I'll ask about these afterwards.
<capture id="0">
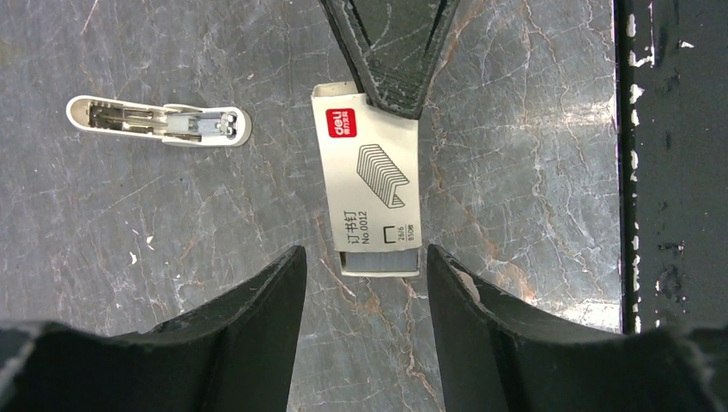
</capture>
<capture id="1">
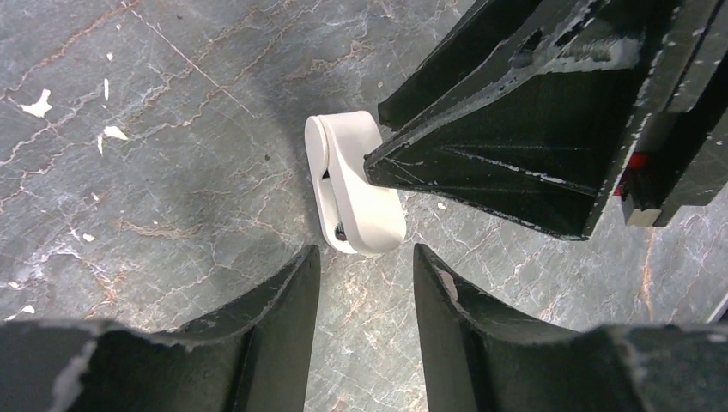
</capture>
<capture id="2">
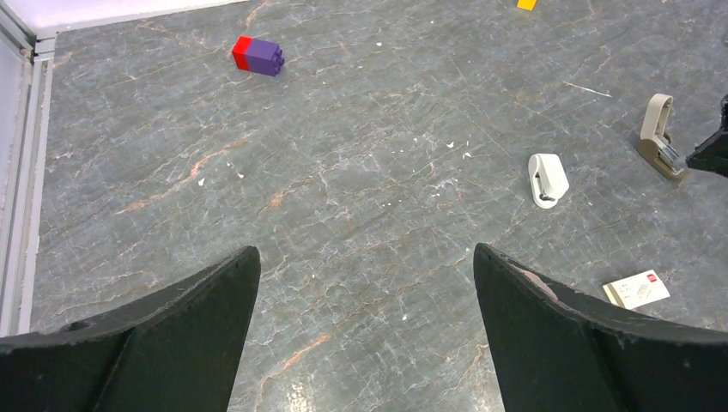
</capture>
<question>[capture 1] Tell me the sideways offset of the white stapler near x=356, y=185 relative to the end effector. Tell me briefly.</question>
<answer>Just about 0.3 cm left.</answer>
